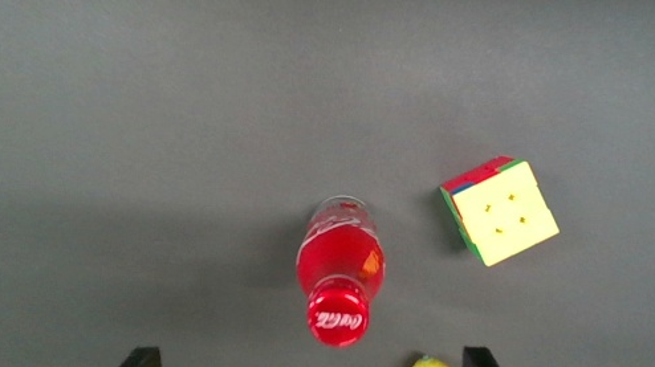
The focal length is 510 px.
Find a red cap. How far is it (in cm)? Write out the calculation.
Pixel: (337, 315)
Opposite edges: (338, 276), (338, 346)
Span in pixels = 346 - 276 = 70 px
Actual span ≈ 3.2 cm
Depth = focal length · actual span / span in pixels = 510 · 3.2 / 70 = 23.3 cm
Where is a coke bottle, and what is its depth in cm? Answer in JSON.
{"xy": [340, 256], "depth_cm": 27.2}
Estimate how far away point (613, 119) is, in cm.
40.0
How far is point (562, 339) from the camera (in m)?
0.42
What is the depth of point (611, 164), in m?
0.40
